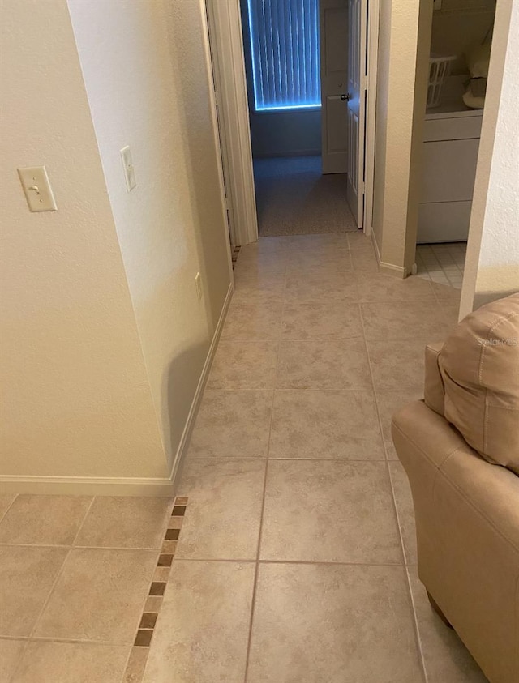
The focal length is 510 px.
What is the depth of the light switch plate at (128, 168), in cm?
152.0
